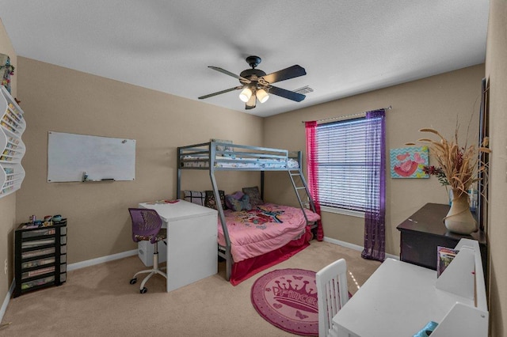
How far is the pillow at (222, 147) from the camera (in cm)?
357.7
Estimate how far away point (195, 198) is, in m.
3.705
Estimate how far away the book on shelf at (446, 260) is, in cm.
122.2
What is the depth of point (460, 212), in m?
1.403
